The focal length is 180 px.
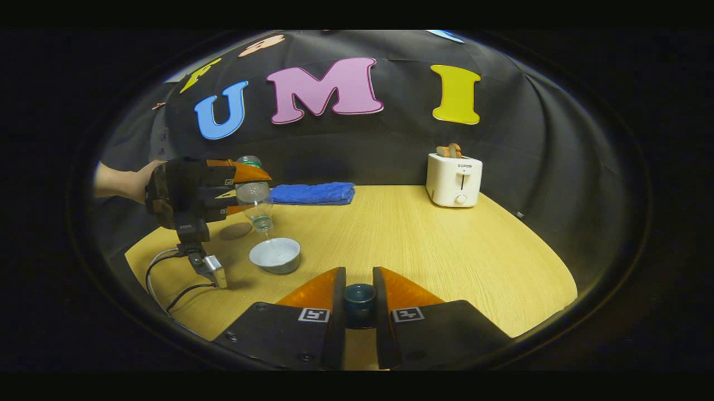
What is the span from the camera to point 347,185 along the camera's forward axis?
2.000 feet

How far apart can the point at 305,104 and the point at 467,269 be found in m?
0.65

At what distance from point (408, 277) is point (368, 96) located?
0.55 meters

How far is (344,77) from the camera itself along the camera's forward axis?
0.42 metres

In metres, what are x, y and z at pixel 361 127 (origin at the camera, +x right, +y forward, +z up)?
(0.010, 0.525, 0.282)

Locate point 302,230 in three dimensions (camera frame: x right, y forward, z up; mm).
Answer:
(-124, 381, -64)

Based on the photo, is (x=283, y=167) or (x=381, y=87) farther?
(x=283, y=167)

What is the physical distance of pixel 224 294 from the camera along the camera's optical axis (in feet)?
0.59

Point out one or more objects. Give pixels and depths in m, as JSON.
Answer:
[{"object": "white round teacup", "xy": [274, 255], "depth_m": 0.261}, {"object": "white toaster", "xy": [454, 179], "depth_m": 0.405}, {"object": "brown round coaster", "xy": [236, 230], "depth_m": 0.372}, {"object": "folded blue towel", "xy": [313, 193], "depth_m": 0.565}, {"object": "wooden table", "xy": [424, 245], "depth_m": 0.305}]

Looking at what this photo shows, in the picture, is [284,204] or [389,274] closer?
[389,274]

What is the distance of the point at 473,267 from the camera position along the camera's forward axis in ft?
0.75

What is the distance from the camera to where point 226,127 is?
512 millimetres

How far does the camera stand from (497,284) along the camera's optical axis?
180 millimetres

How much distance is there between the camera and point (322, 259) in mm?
282

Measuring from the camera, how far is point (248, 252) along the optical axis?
29.4 centimetres

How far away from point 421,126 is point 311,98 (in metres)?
0.37

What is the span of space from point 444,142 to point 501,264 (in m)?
0.47

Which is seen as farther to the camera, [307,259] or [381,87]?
[381,87]
